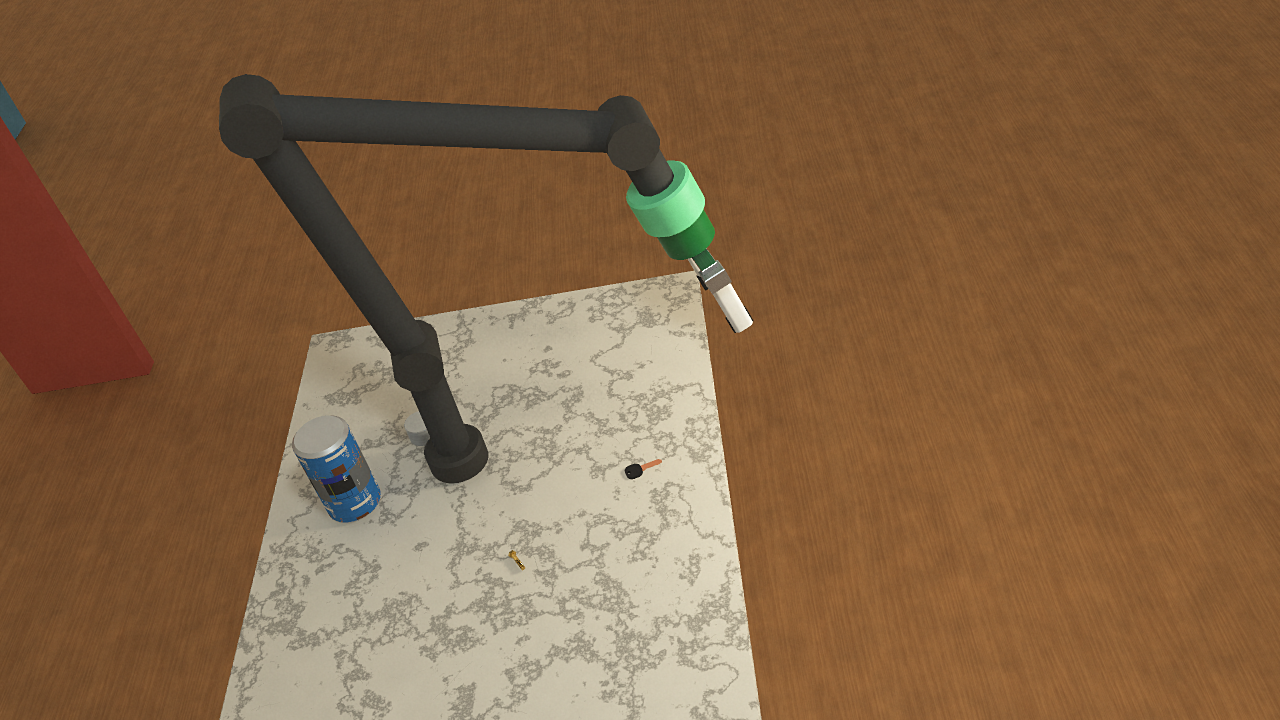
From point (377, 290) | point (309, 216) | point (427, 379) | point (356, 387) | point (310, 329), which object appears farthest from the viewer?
point (310, 329)

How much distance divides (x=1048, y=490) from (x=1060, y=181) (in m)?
0.984

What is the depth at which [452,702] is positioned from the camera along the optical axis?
1.165 meters

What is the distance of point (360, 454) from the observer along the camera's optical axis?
133.7 cm

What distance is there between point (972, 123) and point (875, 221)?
0.478 metres

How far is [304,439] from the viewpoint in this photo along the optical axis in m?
1.306

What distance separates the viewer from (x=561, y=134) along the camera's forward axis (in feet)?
3.765

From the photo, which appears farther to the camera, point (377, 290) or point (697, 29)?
point (697, 29)

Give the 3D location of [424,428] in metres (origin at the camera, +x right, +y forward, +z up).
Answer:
(-0.265, 1.428, -0.084)

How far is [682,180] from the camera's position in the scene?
121.6 centimetres

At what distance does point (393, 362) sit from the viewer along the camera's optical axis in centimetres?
126.3

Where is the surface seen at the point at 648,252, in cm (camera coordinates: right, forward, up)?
(2.1, 290.3, 26.9)

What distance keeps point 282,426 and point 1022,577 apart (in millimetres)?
1636

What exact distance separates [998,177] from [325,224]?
2142mm

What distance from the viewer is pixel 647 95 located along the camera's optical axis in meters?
3.464

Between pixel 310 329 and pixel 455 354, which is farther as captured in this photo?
pixel 310 329

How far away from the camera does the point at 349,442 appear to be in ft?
4.295
